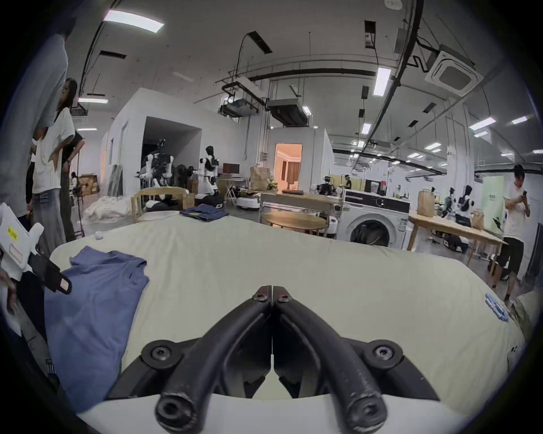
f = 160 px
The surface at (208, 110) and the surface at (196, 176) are 2.28 metres apart.
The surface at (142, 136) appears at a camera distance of 2.64 metres.
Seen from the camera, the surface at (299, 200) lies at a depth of 1.45 metres.
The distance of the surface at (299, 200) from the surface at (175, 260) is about 1.18 metres.
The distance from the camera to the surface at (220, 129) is 4.90 metres.
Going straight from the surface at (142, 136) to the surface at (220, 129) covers 2.82 metres.
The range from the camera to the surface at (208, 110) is 4.25 metres.
